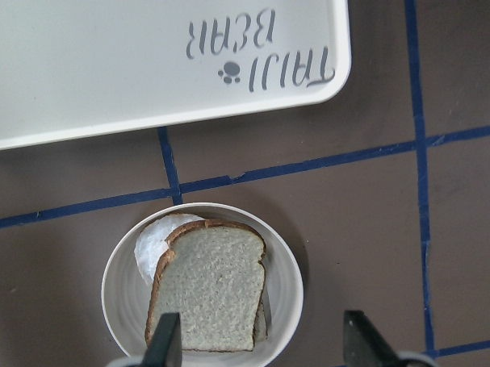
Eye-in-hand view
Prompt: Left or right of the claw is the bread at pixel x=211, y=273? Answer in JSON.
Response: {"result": "left"}

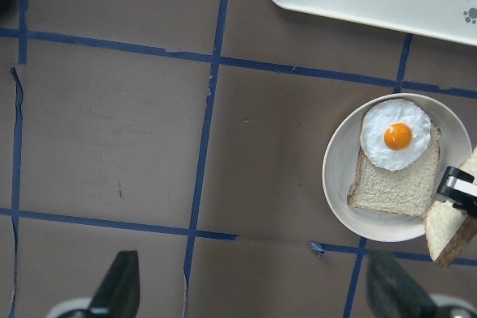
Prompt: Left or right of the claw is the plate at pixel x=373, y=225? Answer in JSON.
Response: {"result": "right"}

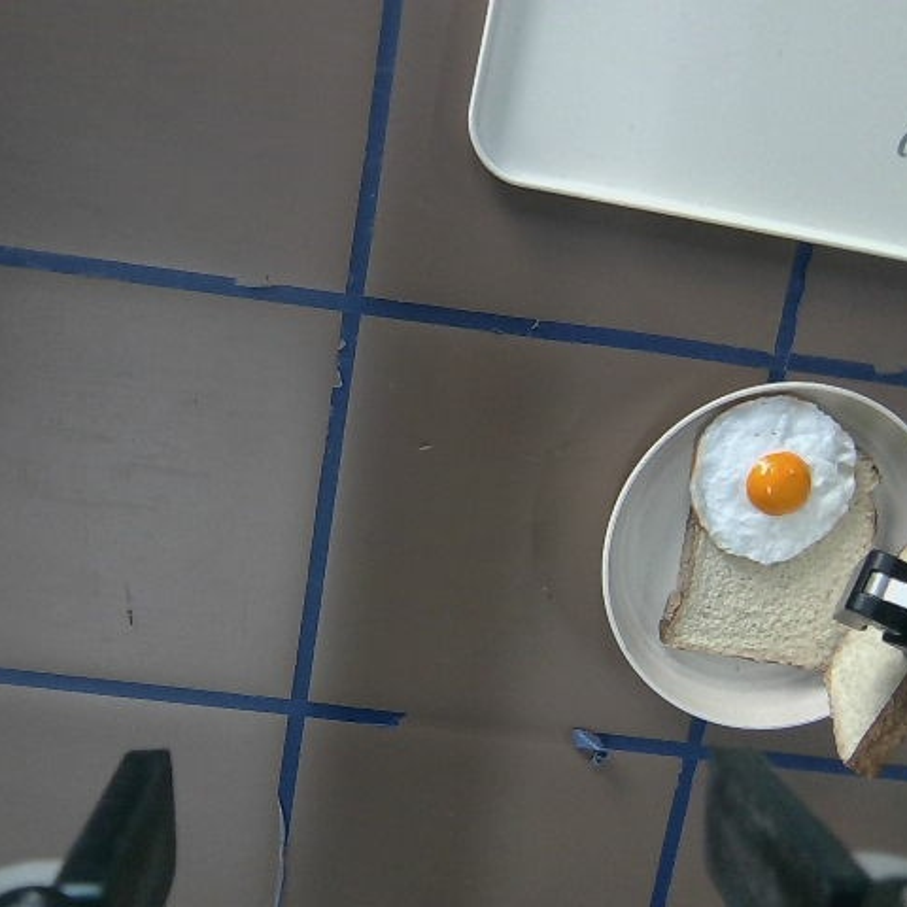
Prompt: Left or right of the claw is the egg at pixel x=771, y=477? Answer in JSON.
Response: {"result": "right"}

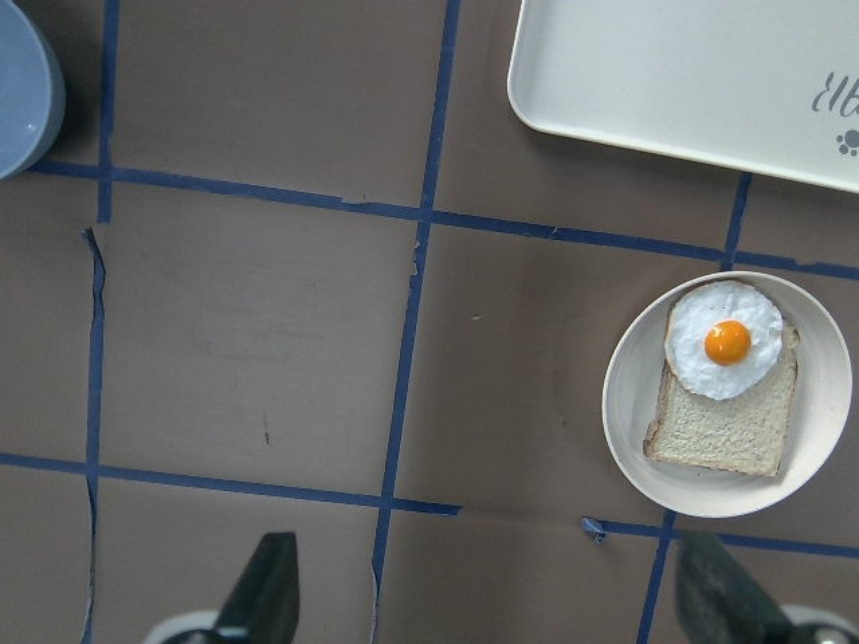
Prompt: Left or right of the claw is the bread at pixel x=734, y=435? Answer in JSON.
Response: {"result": "right"}

